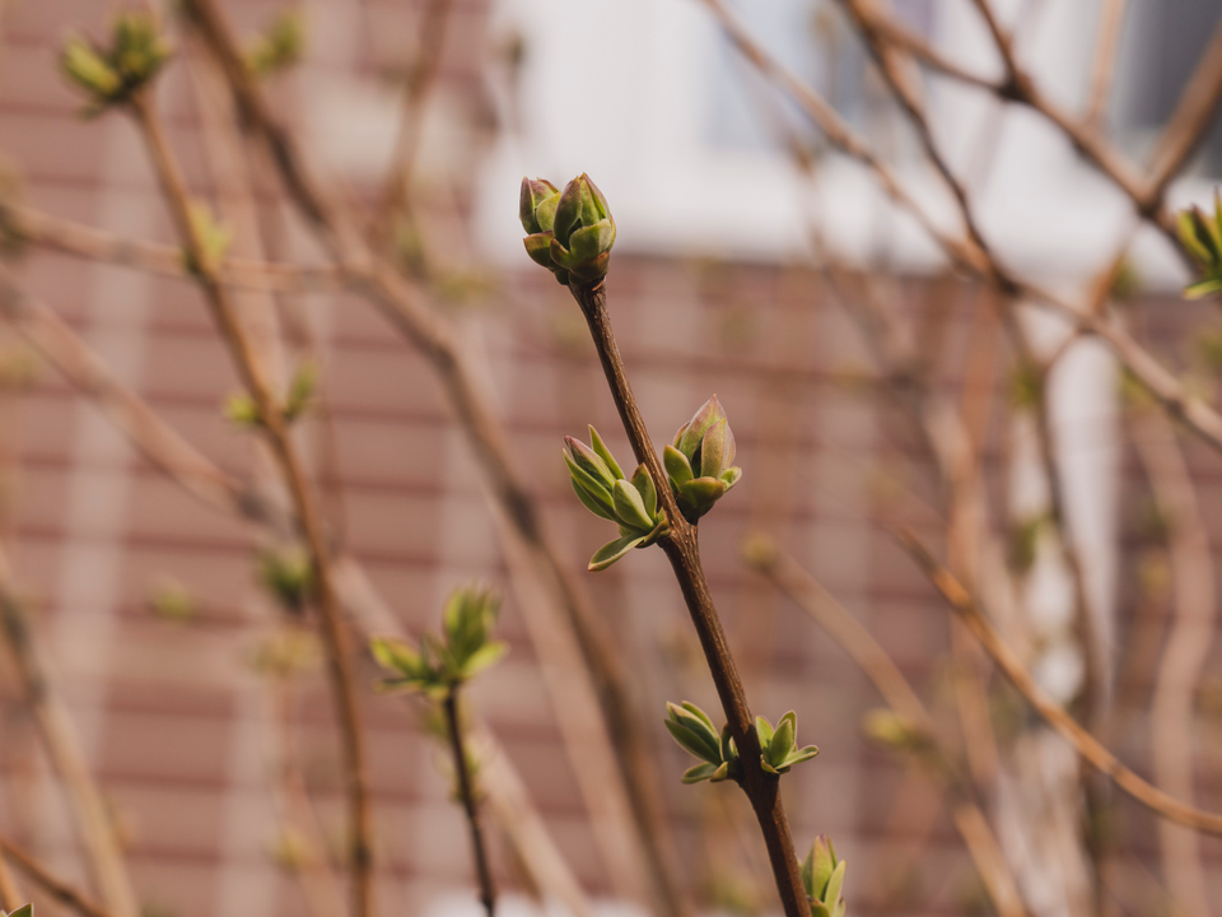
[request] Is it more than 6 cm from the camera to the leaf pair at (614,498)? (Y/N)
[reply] Y.
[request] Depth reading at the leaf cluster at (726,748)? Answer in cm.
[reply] Approximately 15 cm.
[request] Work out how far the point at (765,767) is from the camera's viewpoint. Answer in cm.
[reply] Approximately 15 cm.
